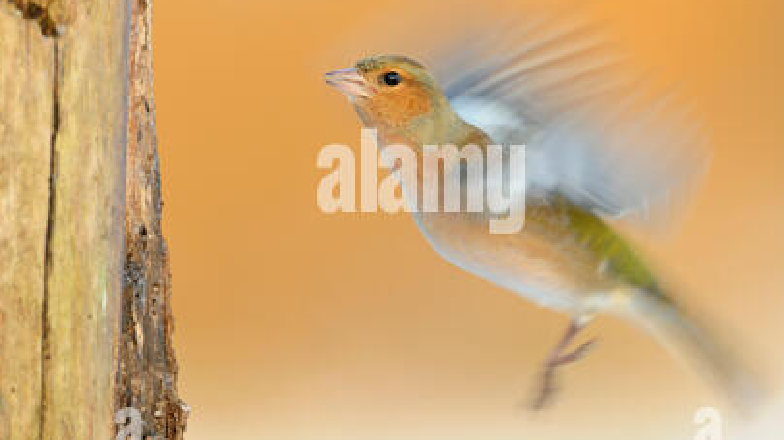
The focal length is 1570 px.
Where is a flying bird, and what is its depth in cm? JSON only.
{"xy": [559, 178], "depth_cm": 44.1}
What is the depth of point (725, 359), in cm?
47.3
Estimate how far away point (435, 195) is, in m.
0.42
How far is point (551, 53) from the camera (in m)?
0.44
